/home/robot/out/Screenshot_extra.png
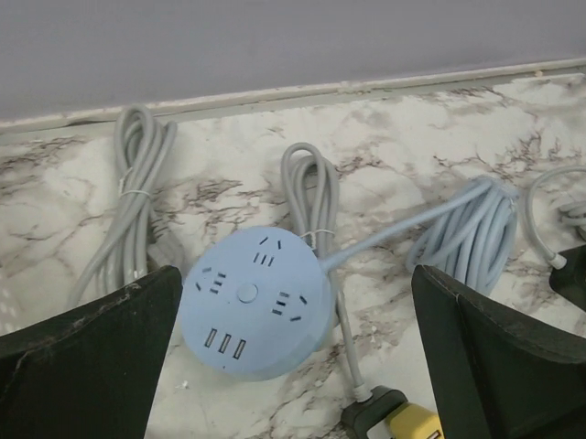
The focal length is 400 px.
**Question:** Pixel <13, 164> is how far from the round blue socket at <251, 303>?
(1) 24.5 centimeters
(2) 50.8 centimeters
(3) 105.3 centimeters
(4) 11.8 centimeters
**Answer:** 1

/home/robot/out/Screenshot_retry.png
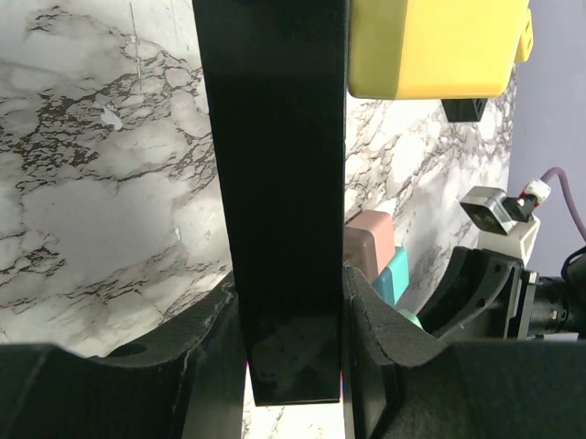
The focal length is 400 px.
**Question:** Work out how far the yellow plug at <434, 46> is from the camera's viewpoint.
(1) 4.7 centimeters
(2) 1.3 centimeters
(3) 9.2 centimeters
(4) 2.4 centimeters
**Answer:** 3

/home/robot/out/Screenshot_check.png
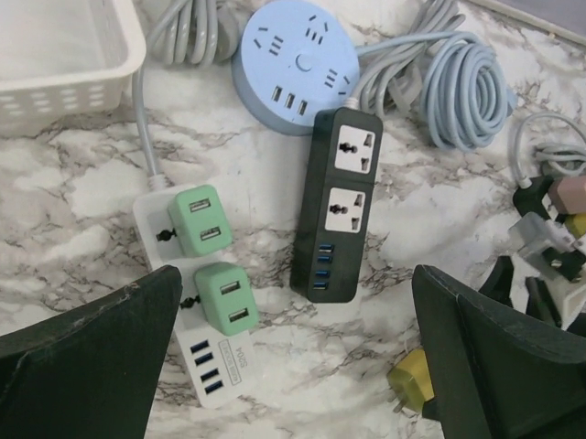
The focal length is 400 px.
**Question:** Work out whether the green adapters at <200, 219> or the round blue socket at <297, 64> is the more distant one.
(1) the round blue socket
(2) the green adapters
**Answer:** 1

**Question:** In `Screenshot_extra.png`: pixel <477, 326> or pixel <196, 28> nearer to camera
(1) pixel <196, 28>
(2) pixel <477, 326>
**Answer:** 2

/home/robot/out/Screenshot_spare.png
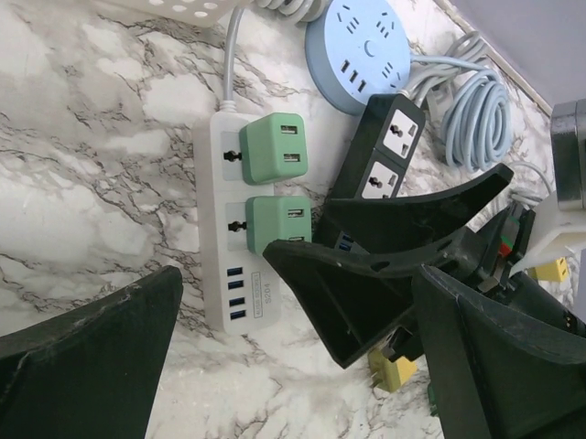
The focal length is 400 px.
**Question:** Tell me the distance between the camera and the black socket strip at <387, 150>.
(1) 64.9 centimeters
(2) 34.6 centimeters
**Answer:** 2

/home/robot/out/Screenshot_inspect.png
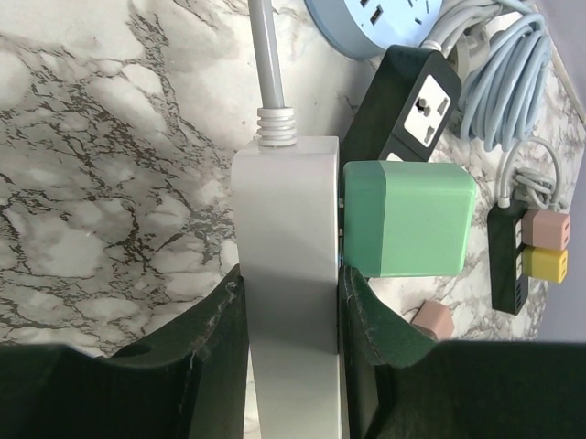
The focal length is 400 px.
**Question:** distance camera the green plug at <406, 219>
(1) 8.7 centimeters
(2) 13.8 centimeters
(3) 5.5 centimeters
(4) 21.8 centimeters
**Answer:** 2

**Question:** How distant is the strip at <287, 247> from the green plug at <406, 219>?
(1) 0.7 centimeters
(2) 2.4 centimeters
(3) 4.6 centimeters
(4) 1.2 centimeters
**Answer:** 3

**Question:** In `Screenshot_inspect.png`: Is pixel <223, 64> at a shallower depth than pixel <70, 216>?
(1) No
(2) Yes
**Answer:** 1

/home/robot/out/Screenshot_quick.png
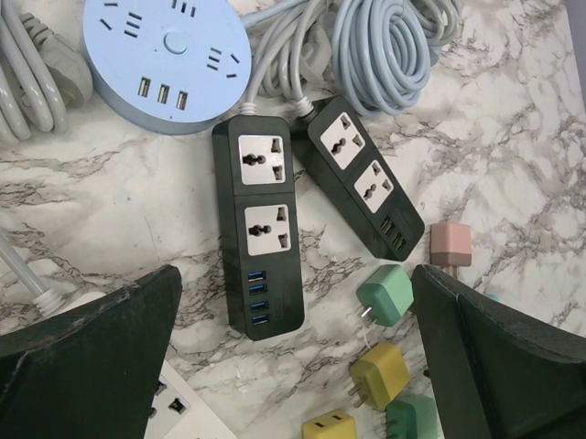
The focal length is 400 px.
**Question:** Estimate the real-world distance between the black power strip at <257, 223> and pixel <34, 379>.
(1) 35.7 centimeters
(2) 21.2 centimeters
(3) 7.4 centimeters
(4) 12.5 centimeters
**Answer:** 2

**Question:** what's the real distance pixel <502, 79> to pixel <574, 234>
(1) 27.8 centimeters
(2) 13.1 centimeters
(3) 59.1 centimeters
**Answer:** 1

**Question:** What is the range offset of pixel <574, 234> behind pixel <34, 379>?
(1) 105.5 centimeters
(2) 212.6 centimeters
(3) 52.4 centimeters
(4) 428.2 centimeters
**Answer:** 3

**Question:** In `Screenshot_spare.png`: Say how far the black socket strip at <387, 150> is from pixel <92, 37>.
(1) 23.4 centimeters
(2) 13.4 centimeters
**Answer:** 1

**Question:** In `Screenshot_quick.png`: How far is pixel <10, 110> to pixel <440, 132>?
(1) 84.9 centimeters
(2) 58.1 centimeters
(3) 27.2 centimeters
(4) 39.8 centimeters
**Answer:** 4

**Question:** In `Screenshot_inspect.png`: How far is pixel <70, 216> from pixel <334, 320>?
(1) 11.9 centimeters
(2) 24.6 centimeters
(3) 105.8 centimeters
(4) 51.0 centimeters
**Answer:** 1

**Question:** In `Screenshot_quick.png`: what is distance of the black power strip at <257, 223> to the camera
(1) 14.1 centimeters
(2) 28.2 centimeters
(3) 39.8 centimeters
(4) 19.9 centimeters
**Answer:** 2

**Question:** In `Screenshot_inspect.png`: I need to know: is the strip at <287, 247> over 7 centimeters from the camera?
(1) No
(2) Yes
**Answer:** 2

